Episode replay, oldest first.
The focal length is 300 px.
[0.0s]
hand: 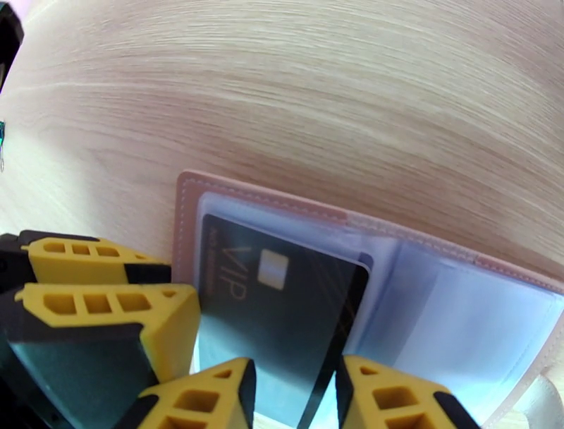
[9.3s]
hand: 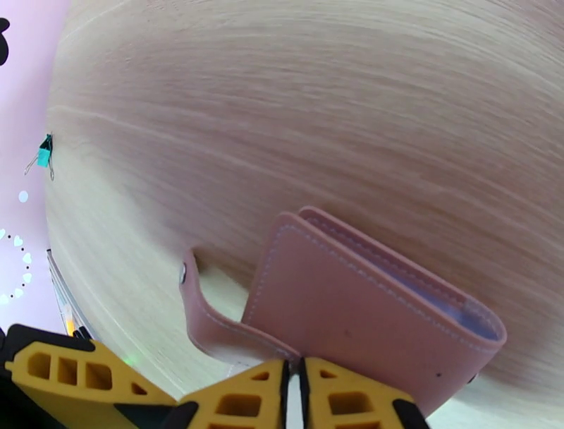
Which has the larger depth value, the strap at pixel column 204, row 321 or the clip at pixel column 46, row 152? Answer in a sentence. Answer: That would be the clip.
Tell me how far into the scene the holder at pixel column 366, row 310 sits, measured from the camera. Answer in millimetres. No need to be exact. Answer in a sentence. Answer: That's 74 millimetres.
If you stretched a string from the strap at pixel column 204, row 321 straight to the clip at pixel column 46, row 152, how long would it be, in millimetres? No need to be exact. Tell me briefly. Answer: 368 millimetres
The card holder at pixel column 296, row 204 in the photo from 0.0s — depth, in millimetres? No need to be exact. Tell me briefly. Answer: Roughly 93 millimetres from the viewpoint.
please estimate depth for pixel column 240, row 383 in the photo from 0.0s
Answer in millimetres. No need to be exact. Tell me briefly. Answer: 71 millimetres from the camera.
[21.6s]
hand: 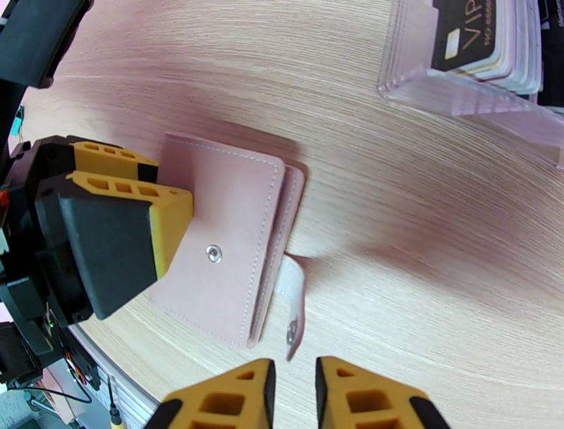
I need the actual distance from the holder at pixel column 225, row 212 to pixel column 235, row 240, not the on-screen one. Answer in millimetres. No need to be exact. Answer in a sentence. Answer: My estimate is 14 millimetres.
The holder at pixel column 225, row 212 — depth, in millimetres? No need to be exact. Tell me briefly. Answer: 141 millimetres from the camera.
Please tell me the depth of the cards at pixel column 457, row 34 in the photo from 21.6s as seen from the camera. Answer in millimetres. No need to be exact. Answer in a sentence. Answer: The cards at pixel column 457, row 34 in the photo from 21.6s sits about 66 millimetres away.
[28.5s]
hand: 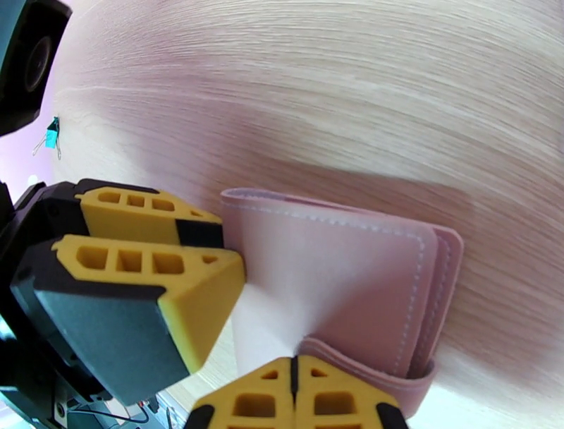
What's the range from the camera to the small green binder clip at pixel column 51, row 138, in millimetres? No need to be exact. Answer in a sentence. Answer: I'd say 298 millimetres.
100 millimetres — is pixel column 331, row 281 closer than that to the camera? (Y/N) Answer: Y
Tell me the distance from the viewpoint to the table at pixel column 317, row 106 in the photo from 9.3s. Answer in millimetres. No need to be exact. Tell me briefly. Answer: 87 millimetres, roughly.
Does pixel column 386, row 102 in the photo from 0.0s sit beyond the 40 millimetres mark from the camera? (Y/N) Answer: Y
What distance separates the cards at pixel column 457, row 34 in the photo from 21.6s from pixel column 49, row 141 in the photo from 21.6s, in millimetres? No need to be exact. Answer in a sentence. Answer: They're about 180 millimetres apart.
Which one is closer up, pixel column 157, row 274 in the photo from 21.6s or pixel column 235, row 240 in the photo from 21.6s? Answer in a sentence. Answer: Pixel column 157, row 274 in the photo from 21.6s sits closer.
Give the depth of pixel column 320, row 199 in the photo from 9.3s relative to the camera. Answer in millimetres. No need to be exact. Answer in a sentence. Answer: That's 94 millimetres.
